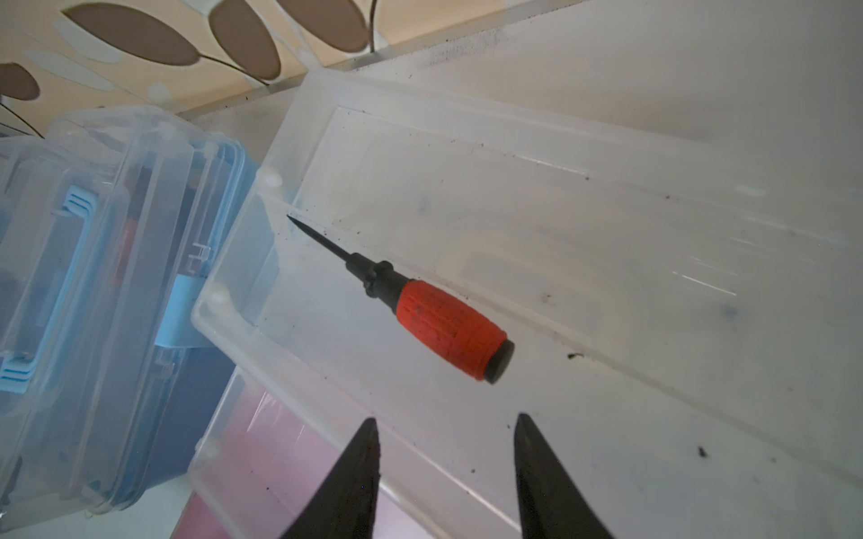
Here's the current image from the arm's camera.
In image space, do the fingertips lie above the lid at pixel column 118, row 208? no
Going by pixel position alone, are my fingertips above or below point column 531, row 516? above
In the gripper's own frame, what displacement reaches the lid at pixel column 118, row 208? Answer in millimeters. left by 215, up by 30 and forward by 134
